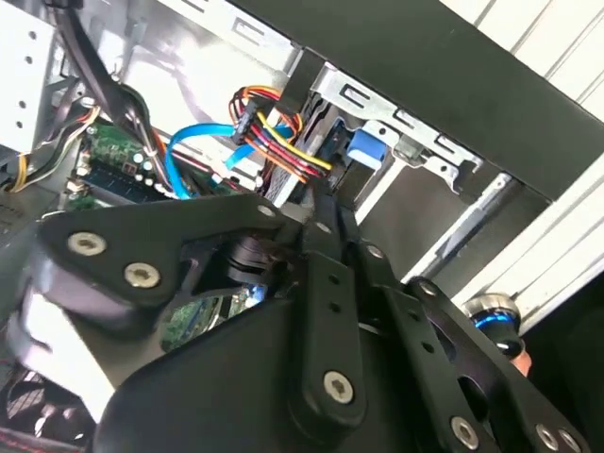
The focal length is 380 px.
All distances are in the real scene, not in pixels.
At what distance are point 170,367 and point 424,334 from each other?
0.057 metres

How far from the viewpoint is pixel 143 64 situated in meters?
0.300

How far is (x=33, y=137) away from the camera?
0.167 metres

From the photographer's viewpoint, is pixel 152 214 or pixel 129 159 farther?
pixel 129 159

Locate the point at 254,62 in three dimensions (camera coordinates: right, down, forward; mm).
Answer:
(-37, -130, 299)

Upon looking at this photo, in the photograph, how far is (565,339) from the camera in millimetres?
524

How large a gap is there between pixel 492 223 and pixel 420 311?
0.100 m

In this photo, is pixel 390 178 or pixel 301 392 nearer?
pixel 301 392

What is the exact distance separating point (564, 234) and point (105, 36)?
1.474 feet

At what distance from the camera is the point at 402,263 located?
250 millimetres

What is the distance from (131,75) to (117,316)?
0.297 meters

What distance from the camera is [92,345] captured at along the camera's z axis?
0.062 m

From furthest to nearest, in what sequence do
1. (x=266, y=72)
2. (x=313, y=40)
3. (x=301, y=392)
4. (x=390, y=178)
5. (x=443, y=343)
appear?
(x=266, y=72) → (x=390, y=178) → (x=313, y=40) → (x=443, y=343) → (x=301, y=392)

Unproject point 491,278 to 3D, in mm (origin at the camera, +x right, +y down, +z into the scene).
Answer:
(216, 61, 422)

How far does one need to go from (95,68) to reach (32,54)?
40 mm

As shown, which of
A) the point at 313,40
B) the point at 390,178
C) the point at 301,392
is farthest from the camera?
the point at 390,178

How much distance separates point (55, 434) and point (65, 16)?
33.7 centimetres

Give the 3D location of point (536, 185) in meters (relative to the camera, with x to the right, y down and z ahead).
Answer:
(0.104, -0.017, 0.163)

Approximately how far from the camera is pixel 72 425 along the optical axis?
33.3 centimetres

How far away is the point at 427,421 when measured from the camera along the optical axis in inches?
2.61

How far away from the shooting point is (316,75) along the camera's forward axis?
14.4 centimetres

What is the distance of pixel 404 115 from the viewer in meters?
0.153
